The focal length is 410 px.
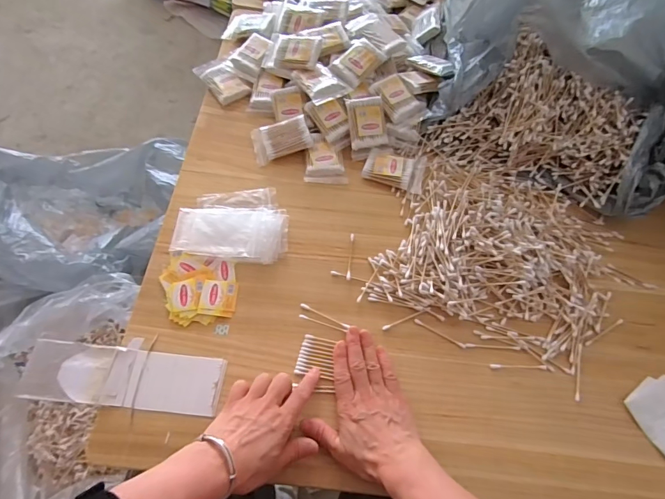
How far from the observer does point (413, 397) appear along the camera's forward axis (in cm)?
47.7

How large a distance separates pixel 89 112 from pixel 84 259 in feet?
2.14

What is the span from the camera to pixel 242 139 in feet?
2.04

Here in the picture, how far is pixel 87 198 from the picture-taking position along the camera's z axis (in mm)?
1063

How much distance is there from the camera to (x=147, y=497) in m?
0.32

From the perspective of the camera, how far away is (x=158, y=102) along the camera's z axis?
4.070 feet

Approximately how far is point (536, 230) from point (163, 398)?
1.674 ft

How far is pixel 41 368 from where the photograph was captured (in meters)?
0.46

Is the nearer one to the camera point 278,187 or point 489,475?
point 489,475

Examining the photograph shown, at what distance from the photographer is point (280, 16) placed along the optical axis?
2.182 feet

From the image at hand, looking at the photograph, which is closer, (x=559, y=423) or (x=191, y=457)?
(x=191, y=457)

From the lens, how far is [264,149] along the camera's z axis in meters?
0.59

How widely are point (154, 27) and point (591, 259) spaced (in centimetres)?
153.0

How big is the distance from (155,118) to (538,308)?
1.15m

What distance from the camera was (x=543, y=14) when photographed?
20.69 inches

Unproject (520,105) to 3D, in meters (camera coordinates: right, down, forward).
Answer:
(0.274, -0.211, 0.577)

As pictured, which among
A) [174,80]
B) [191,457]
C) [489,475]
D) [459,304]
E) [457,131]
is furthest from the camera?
[174,80]

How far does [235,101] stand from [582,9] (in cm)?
53.4

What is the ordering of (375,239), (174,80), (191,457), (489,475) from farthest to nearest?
(174,80) > (375,239) > (489,475) > (191,457)

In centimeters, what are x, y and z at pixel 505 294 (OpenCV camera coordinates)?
(22.1, 5.7, 51.4)

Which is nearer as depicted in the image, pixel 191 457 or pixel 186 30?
pixel 191 457

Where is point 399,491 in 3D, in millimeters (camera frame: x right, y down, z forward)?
(61, 218, 374)

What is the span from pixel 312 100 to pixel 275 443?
17.64 inches
